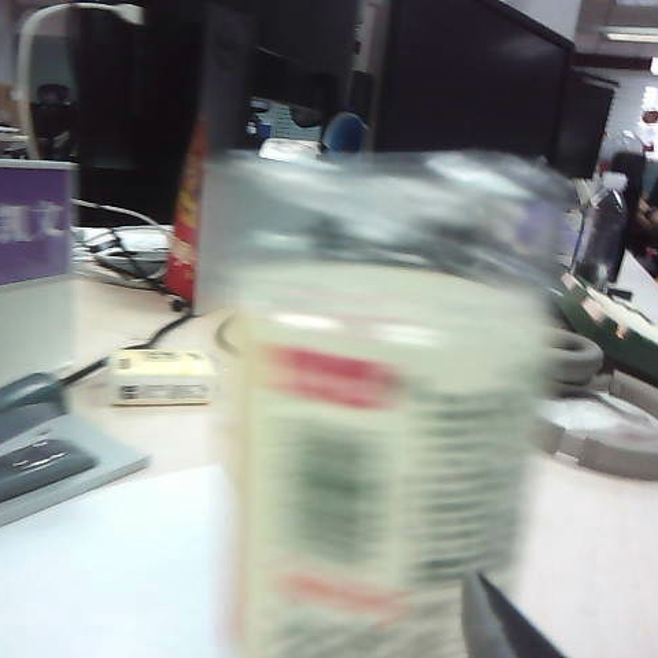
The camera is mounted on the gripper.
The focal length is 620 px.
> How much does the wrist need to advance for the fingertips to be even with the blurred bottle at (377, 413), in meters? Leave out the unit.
0.017
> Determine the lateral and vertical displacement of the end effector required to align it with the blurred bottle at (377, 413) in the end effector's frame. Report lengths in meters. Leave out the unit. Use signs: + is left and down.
[-0.025, -0.019]
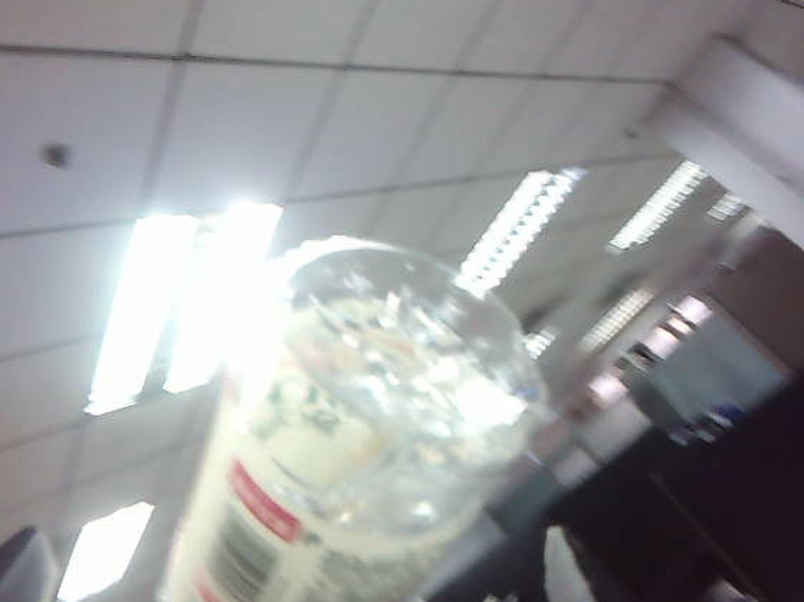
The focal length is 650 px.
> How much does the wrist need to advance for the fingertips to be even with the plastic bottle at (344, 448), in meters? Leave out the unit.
0.031
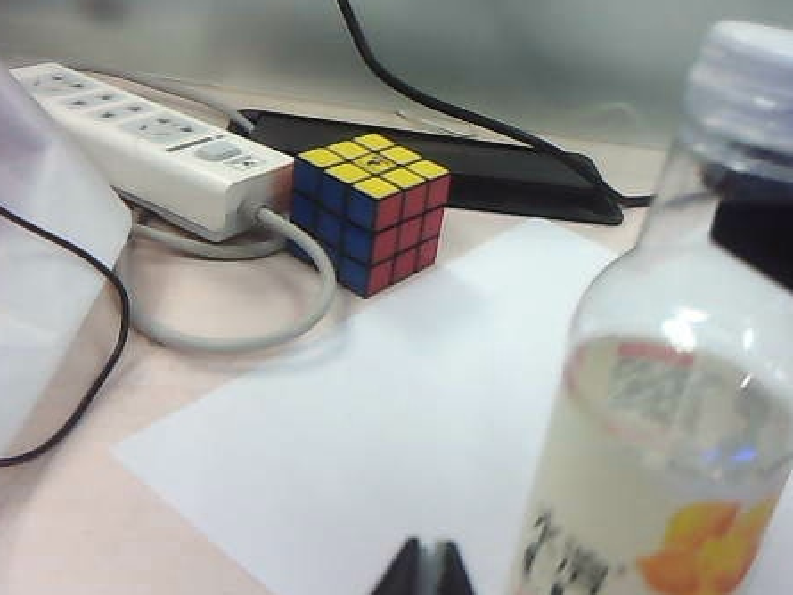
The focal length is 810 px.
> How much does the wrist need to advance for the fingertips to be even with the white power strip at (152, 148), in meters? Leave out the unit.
0.313
